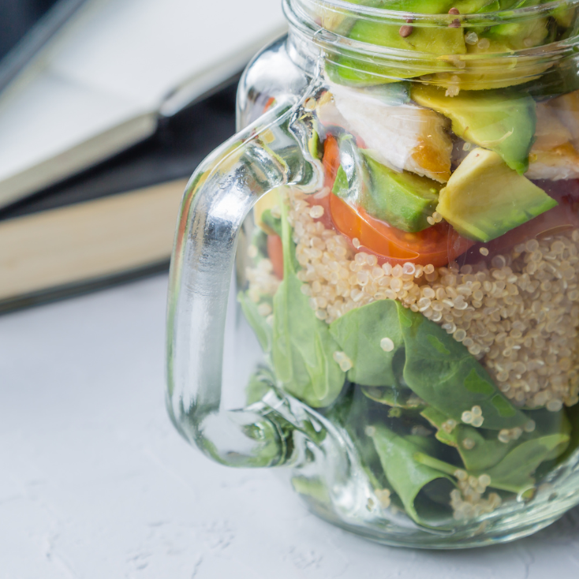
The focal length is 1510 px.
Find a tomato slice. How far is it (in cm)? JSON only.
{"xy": [385, 234], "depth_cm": 31.4}
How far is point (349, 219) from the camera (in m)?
0.320
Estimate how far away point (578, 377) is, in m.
0.334
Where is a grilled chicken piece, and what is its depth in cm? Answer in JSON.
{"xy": [393, 128], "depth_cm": 30.9}
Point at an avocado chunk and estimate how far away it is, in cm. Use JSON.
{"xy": [487, 120], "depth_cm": 30.6}
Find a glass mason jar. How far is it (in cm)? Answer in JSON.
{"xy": [413, 251], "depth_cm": 31.2}
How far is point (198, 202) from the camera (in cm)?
31.7
